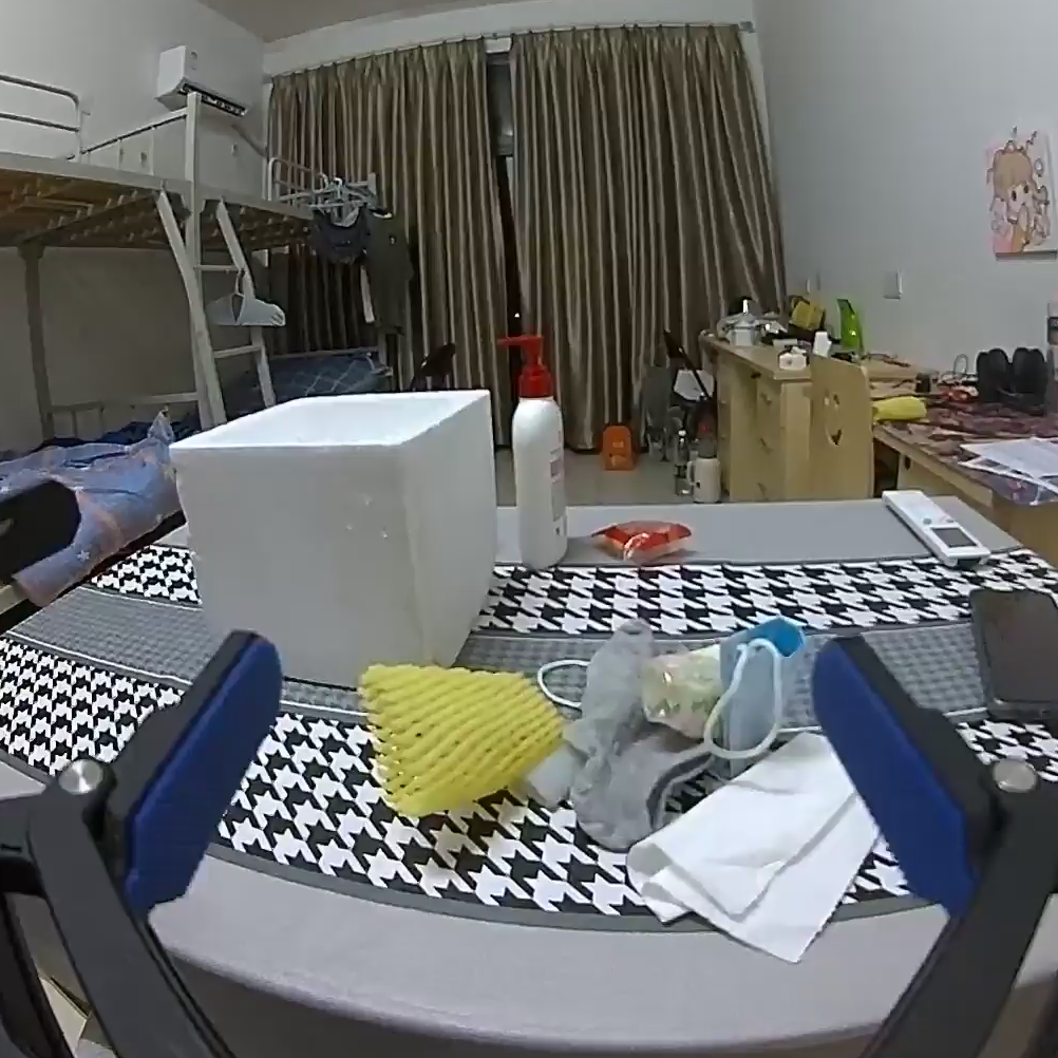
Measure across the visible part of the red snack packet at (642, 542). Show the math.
Physical span ≈ 8.2 cm
Endpoints: (597, 542), (685, 542)
Span in pixels = 685 - 597 = 88 px
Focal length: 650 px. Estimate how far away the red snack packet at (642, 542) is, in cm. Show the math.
Depth = focal length · physical span / span in pixels = 650 · 8.2 / 88 = 60.6 cm
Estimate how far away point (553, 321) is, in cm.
397.5
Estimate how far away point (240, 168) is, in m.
3.684
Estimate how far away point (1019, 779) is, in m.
0.060
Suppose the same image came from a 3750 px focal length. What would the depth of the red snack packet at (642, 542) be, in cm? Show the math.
Depth = focal length · physical span / span in pixels = 3750 · 8.2 / 88 = 349.4 cm
